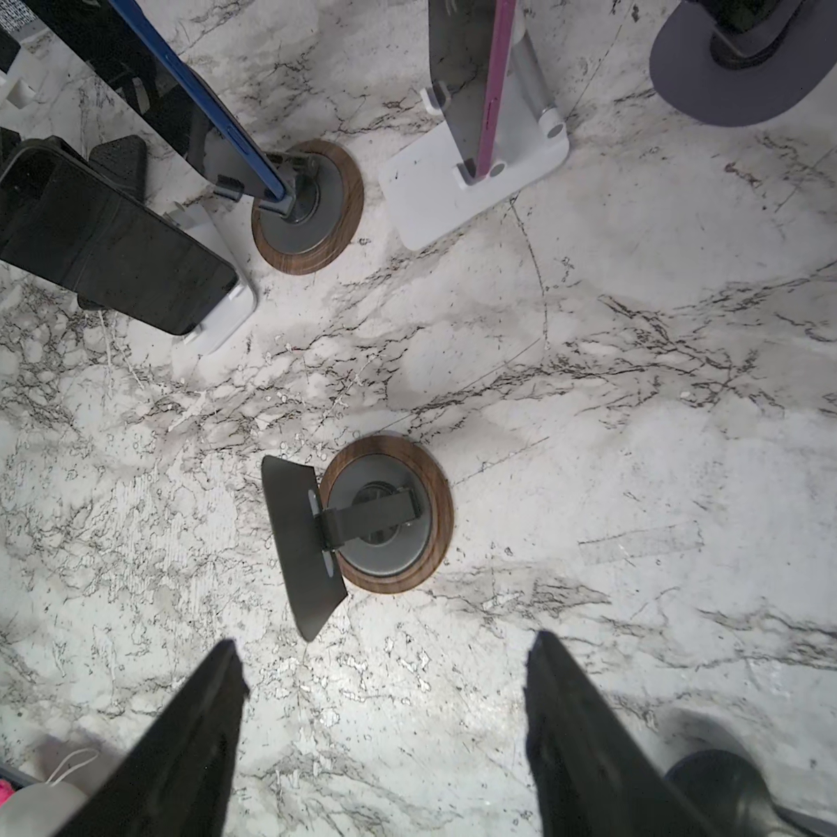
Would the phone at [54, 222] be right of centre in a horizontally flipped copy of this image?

yes

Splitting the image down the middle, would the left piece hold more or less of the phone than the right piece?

more

